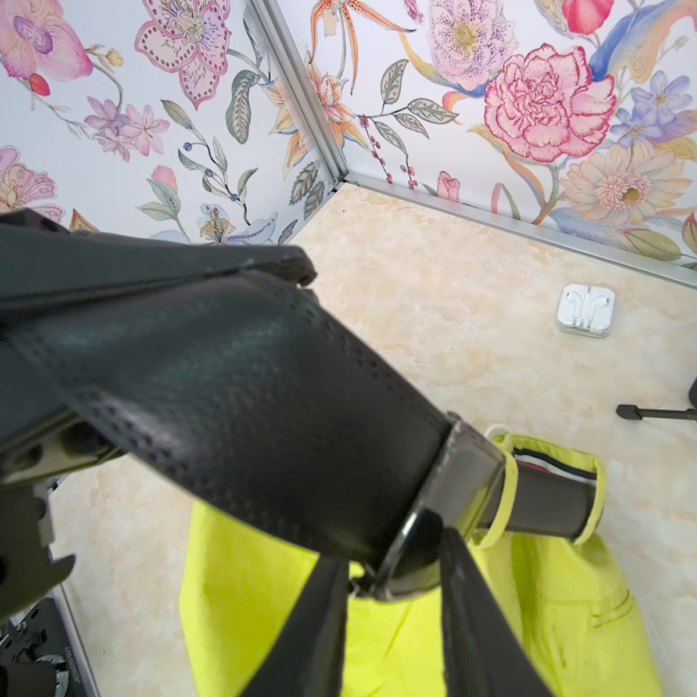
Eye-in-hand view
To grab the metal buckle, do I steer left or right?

Relative to my fingers, the metal buckle is on my right.

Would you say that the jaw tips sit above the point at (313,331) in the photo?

No.

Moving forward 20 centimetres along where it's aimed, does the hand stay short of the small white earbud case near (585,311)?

yes

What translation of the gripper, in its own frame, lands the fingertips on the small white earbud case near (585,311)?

In gripper coordinates, the offset from the fingertips to the small white earbud case near (585,311) is 22.1 centimetres right, 9.2 centimetres down and 35.6 centimetres forward.

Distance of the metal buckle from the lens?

The metal buckle sits 8.5 centimetres from the camera.

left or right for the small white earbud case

Measured against the claw, the small white earbud case lies right.

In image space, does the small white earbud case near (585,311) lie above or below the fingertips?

In the image, the small white earbud case near (585,311) is above the fingertips.

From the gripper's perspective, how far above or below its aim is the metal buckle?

The TCP, moving up or down in the tool frame to center on the metal buckle, needs to go 2.1 centimetres up.

